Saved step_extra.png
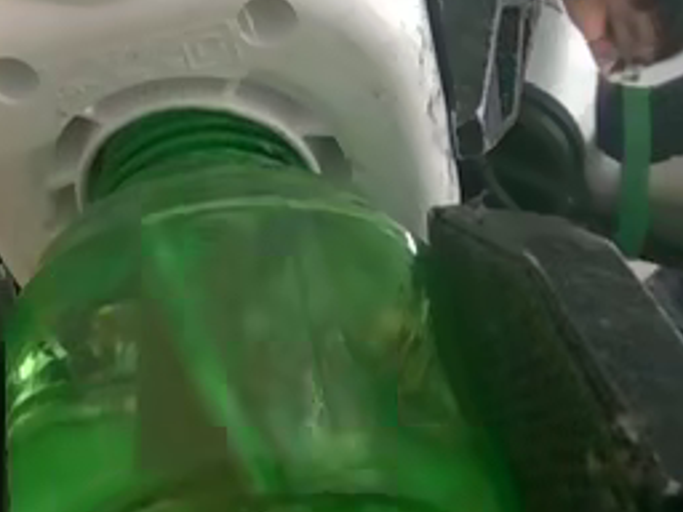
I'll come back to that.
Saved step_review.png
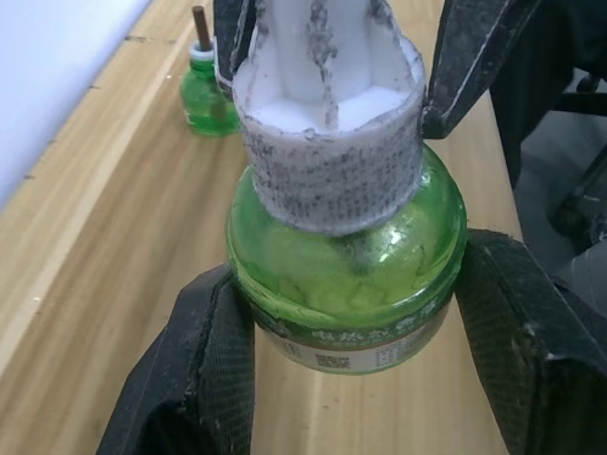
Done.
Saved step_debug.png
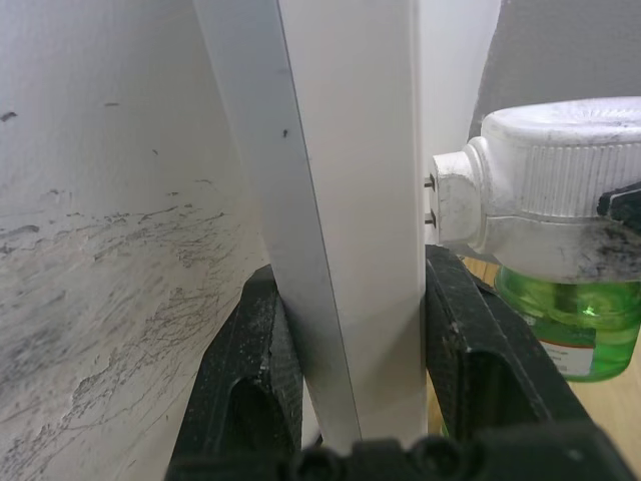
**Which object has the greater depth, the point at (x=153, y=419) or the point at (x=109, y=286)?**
the point at (x=153, y=419)

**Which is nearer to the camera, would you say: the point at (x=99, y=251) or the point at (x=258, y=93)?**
the point at (x=258, y=93)

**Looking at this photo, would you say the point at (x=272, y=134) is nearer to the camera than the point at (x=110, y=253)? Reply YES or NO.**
YES

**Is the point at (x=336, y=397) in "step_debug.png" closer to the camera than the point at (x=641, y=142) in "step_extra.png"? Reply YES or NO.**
YES

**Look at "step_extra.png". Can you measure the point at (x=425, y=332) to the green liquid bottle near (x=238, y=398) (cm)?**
about 1.9 centimeters

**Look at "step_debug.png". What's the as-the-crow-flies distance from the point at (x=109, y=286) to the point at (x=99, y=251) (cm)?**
about 1.1 centimeters

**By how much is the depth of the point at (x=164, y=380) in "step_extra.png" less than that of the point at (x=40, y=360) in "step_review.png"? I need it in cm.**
13.0 centimeters

